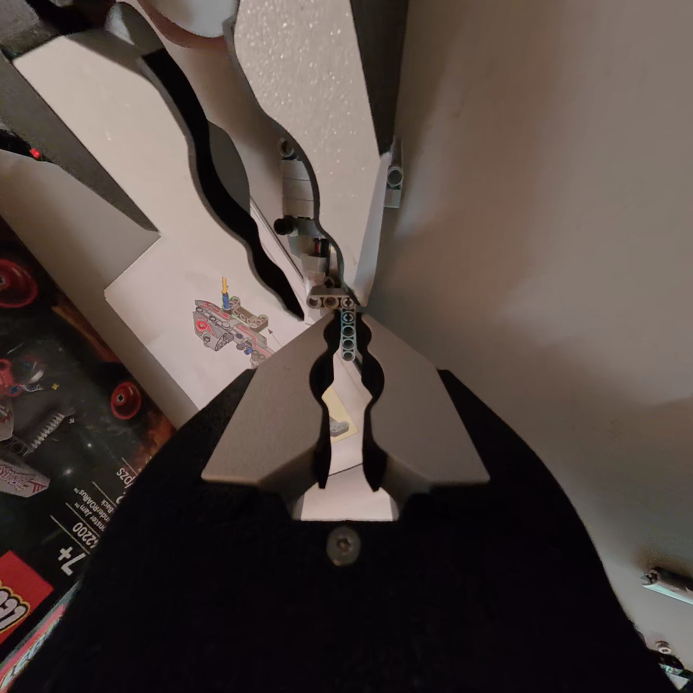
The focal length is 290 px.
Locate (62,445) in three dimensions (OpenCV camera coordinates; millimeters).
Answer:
(-165, 58, 169)

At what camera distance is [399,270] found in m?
0.156

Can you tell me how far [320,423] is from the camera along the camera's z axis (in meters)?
0.077

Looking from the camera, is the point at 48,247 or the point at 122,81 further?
the point at 48,247

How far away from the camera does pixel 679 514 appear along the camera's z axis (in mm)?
177

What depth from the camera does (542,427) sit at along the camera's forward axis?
0.174 metres

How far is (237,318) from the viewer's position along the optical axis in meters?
0.185

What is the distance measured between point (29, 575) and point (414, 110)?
28.3 centimetres

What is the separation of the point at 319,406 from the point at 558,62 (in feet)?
0.528

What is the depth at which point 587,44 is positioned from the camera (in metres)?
0.111

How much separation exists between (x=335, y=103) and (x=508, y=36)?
0.105 meters

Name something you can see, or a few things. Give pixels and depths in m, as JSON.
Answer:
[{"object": "thin grey beam", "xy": [348, 337], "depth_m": 0.143}, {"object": "light grey cross beam", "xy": [330, 301], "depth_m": 0.138}]

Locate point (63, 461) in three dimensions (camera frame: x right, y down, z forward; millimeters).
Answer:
(-162, 66, 167)

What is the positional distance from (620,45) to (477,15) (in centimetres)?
5.4

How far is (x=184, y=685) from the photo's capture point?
37 mm

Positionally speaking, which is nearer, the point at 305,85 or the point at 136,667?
the point at 136,667

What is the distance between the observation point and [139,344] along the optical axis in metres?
0.208
